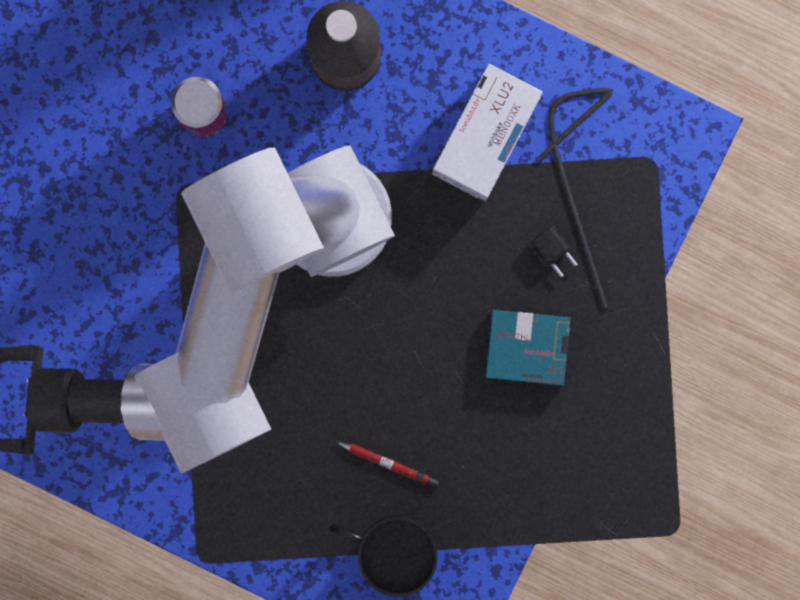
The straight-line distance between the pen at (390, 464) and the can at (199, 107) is 0.4 metres.
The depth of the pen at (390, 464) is 3.9 metres.
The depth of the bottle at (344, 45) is 3.6 metres.
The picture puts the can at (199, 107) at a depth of 3.8 metres.
